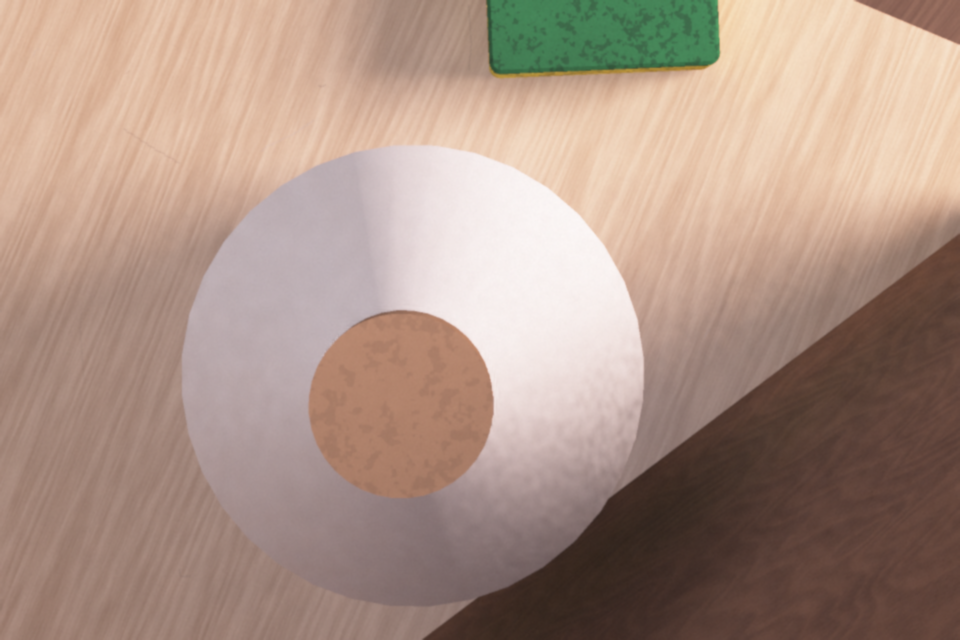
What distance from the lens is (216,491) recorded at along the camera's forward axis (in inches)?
20.81

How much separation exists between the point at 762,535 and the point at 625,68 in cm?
21.4

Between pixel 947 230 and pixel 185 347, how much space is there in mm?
298

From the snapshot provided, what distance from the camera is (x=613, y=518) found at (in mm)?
719

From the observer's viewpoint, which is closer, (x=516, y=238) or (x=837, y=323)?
(x=516, y=238)

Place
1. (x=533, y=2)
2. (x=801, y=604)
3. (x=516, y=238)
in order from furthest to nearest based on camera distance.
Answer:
(x=533, y=2) → (x=516, y=238) → (x=801, y=604)

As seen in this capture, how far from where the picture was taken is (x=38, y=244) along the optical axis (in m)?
0.761

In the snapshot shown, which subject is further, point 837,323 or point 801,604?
point 837,323

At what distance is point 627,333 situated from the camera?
1.720ft

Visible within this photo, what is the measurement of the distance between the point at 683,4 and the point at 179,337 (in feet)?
0.539

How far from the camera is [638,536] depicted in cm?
66.0

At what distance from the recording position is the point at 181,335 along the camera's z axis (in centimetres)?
76.2

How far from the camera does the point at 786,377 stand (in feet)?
2.417

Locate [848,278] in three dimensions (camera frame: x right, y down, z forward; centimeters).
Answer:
(10.1, -1.1, 76.1)

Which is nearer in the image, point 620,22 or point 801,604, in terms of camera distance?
point 801,604

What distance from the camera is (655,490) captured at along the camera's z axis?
71.3cm

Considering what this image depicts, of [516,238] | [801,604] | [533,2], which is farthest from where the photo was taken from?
[533,2]

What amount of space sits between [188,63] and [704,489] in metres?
0.200

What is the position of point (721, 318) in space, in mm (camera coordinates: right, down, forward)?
(66, 0, 761)

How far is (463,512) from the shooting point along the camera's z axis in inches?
19.38

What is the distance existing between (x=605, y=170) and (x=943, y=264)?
0.097m

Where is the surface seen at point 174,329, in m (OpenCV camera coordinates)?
(-0.084, 0.003, 0.762)

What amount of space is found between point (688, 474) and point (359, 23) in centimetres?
15.9
